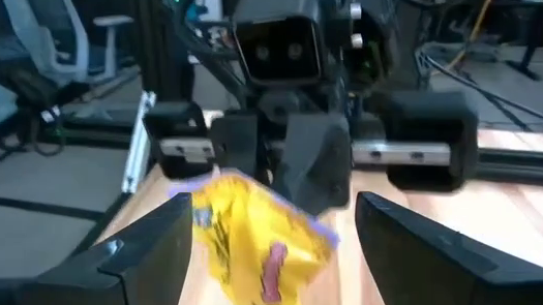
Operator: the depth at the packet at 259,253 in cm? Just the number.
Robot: 11.8
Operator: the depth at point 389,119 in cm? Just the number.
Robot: 17.8
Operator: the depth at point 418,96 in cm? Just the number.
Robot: 16.9
